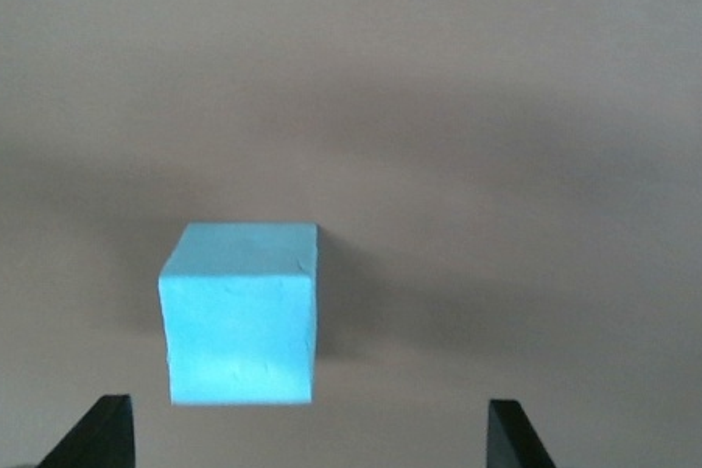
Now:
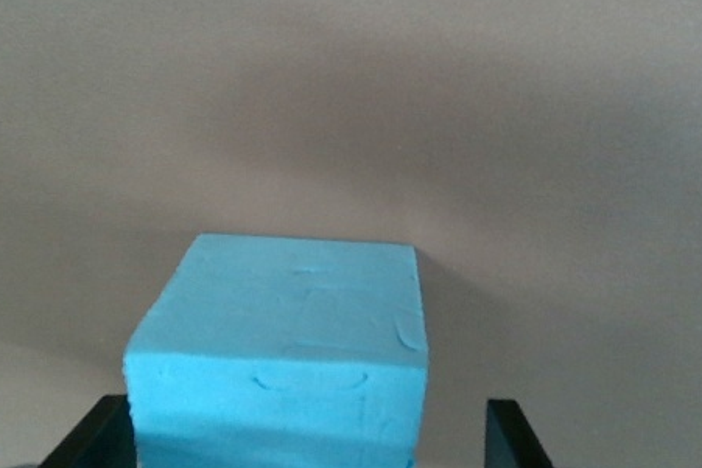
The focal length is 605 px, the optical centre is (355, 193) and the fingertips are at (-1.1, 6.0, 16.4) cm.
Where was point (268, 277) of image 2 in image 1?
[231, 242]
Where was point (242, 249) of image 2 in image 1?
[215, 230]
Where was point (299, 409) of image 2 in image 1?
[250, 304]
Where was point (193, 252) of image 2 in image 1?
[187, 233]
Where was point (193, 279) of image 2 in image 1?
[189, 244]
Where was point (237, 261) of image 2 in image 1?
[213, 236]
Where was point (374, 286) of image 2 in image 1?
[289, 244]
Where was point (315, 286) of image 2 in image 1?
[256, 246]
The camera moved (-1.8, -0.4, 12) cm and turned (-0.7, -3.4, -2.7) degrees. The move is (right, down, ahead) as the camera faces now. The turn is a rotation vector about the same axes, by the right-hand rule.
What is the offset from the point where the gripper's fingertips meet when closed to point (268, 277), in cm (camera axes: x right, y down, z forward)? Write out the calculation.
In image 1: (231, 242)
Lens distortion: small
Corrected for the turn = (231, 242) rotated by (0.7, 3.4, 2.7) degrees = (266, 229)
Disparity in y = 229 - 277 = -48 px
Pixels from centre = 229 - 193 = 36 px
Depth = (focal length · move down - pixels from centre · move ahead) / disparity = (605 · (-0.4) - 36 · 12) / (-48) = (-242 - 432) / (-48) = -674 / (-48) = 14.0 cm
Right of the camera = (x - centre x) · depth / focal length = (268 - 355) · 14.0 / 605 = -2.0 cm
Down from the camera = (y - centre y) · depth / focal length = (277 - 193) · 14.0 / 605 = 1.9 cm
From the fingertips = (right, down, depth) - fingertips = (-2.0, 1.9, 14.0) - (-1.1, 6.0, 16.4) = (-0.9, -4.1, -2.4) cm
Is that point where the fingertips would close? no
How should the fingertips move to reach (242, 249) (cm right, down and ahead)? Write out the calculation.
In image 1: (215, 230)
Lens distortion: small
Corrected for the turn = (215, 230) rotated by (0.7, 3.4, 2.7) degrees = (251, 216)
Disparity in y = 216 - 249 = -33 px
Pixels from centre = 216 - 193 = 23 px
Depth = (focal length · move down - pixels from centre · move ahead) / disparity = (605 · (-0.4) - 23 · 12) / (-33) = (-242 - 276) / (-33) = -518 / (-33) = 15.7 cm
Right of the camera = (x - centre x) · depth / focal length = (242 - 355) · 15.7 / 605 = -2.9 cm
Down from the camera = (y - centre y) · depth / focal length = (249 - 193) · 15.7 / 605 = 1.5 cm
From the fingertips = (right, down, depth) - fingertips = (-2.9, 1.5, 15.7) - (-1.1, 6.0, 16.4) = (-1.8, -4.5, -0.7) cm
Is that point where the fingertips would close? no
